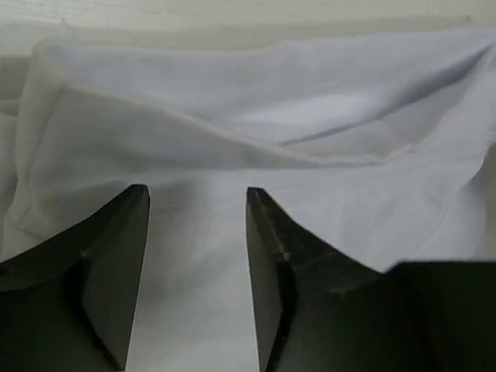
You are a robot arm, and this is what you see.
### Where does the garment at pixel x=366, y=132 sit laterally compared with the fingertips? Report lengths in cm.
The sideways correction needed to align the end effector with the garment at pixel x=366, y=132 is 8.1cm right.

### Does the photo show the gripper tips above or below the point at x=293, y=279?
In the photo, the gripper tips are above the point at x=293, y=279.

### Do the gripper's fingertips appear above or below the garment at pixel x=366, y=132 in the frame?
The gripper's fingertips appear below the garment at pixel x=366, y=132 in the frame.

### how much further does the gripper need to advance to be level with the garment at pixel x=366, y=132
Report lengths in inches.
In the gripper's forward direction, the gap from the tips to the garment at pixel x=366, y=132 measures 2.3in.

